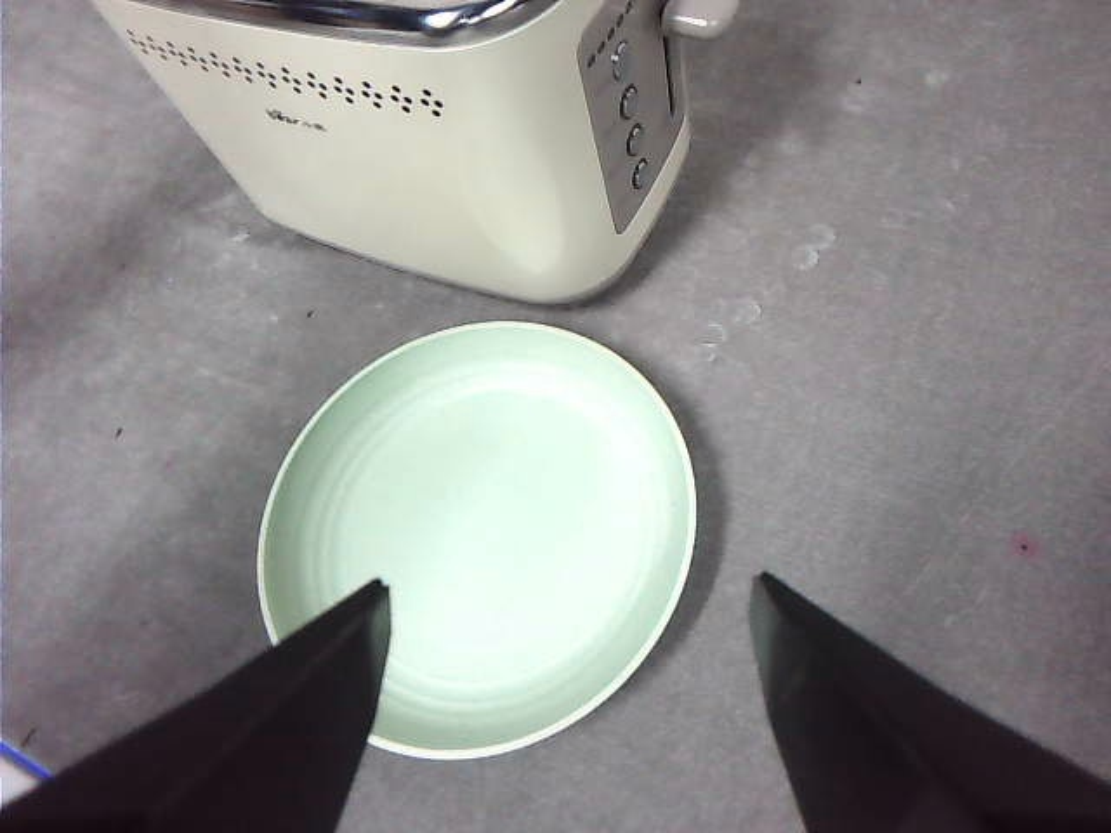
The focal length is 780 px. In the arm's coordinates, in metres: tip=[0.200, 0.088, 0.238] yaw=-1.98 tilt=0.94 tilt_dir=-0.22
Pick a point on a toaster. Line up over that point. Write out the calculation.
Toaster: pixel (492, 146)
Going straight down, the gripper lands at: (702, 776)
Error right in the image: about -0.051 m
Error up in the image: about 0.208 m
Image right, in the arm's axes = (cos(yaw), sin(yaw)) = (cos(-1.98), sin(-1.98)) = (-0.398, -0.917)
Image up, in the arm's axes = (-sin(yaw), cos(yaw)) = (0.917, -0.398)
Move = error right * image right + error up * image up = -0.051 * (-0.398, -0.917) + 0.208 * (0.917, -0.398) = (0.211, -0.036) m
New position = tip + move = (0.200, 0.088) + (0.211, -0.036) = (0.411, 0.052) m
Length of the move = sqrt(0.211^2 + (-0.036)^2) = 0.214 m
Lined up to begin with (within 0.02 m)? 0.214 >= 0.02, so no
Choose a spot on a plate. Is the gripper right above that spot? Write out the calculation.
Plate: pixel (495, 472)
Going straight down, the gripper lands at: (702, 776)
Error right in the image: about -0.086 m
Error up in the image: about 0.132 m
Image right, in the arm's axes = (cos(yaw), sin(yaw)) = (cos(-1.98), sin(-1.98)) = (-0.398, -0.917)
Image up, in the arm's axes = (-sin(yaw), cos(yaw)) = (0.917, -0.398)
Move = error right * image right + error up * image up = -0.086 * (-0.398, -0.917) + 0.132 * (0.917, -0.398) = (0.155, 0.026) m
New position = tip + move = (0.200, 0.088) + (0.155, 0.026) = (0.355, 0.114) m
Length of the move = sqrt(0.155^2 + 0.026^2) = 0.157 m
Lined up (within 0.02 m)? 0.157 >= 0.02, so no
